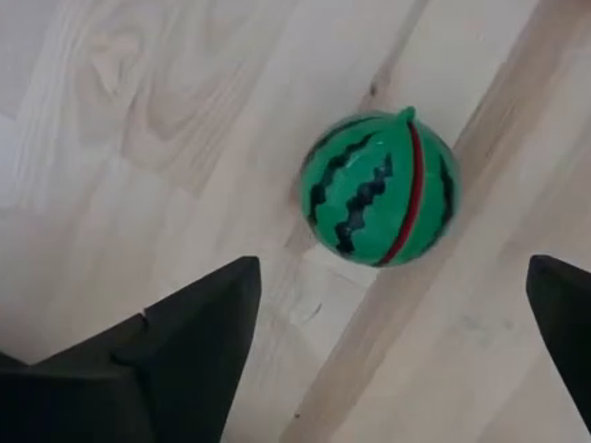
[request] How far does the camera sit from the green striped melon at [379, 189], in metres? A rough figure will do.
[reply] About 0.16 m
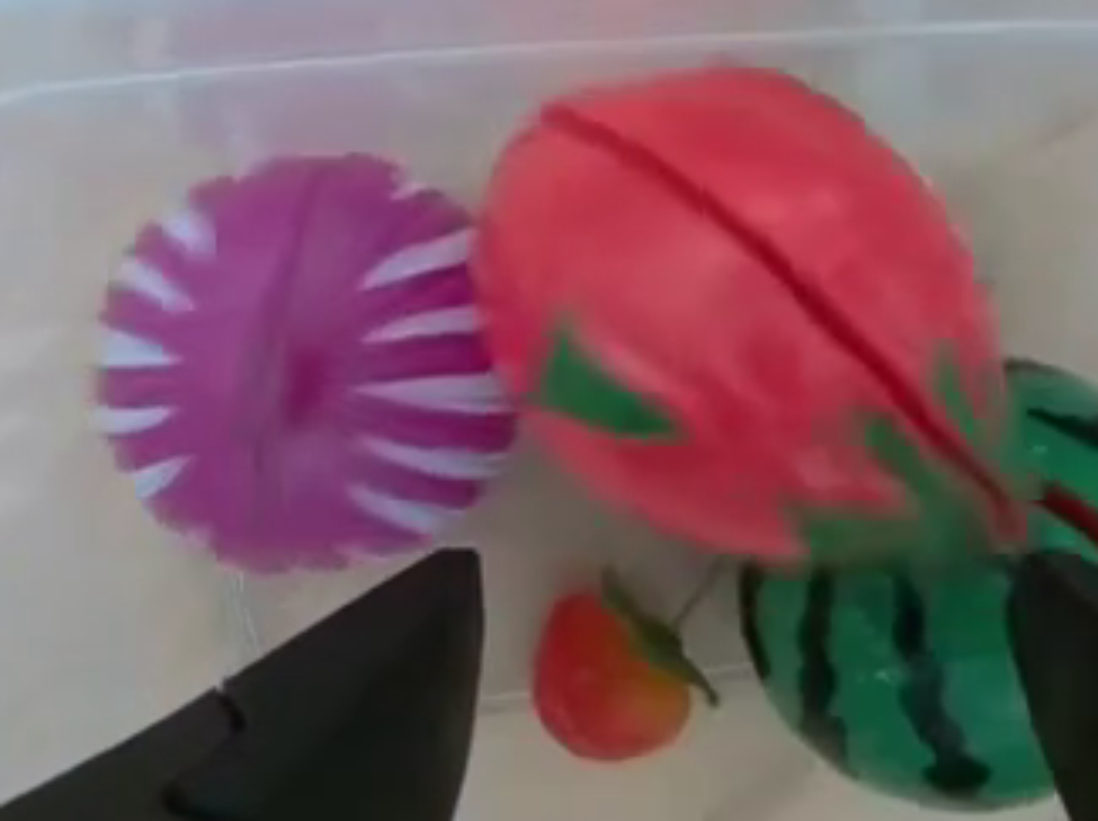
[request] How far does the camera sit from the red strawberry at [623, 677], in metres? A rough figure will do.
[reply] About 0.17 m
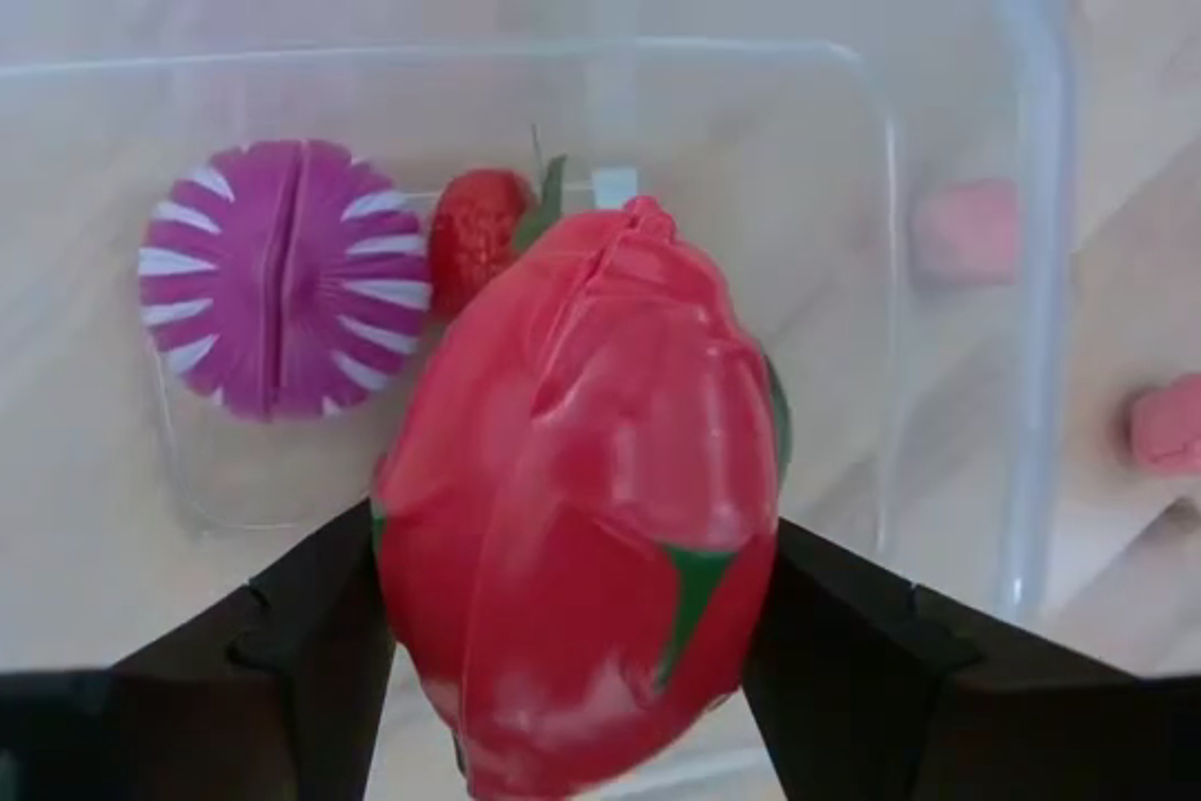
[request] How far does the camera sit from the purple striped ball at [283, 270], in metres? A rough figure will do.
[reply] About 0.13 m
